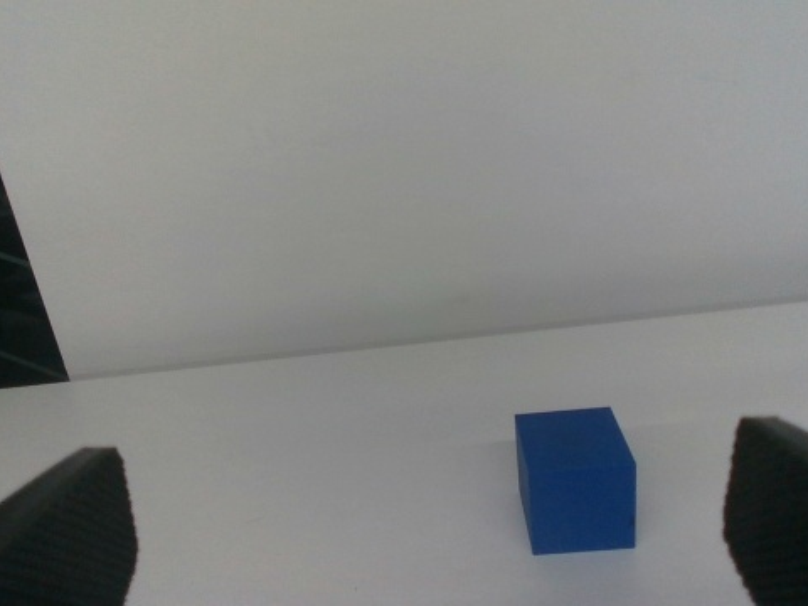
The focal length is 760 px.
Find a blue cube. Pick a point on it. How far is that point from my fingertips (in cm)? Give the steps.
Where the fingertips would meet: pixel (429, 489), depth ≈ 11.9 cm
Blue cube: pixel (574, 457), depth ≈ 35.8 cm
Ahead = object depth - fingertip depth = 35.8 - 11.9 = 23.9 cm
Right of the fingertips ≈ 7.6 cm
Down from the fingertips ≈ 4.2 cm
Straight-line distance = sqrt(ahead^2 + right^2 + down^2) = sqrt(23.9^2 + 7.6^2 + 4.2^2) = 25.4 cm
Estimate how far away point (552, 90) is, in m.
0.57
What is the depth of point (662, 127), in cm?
58.2
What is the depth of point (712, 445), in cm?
44.1
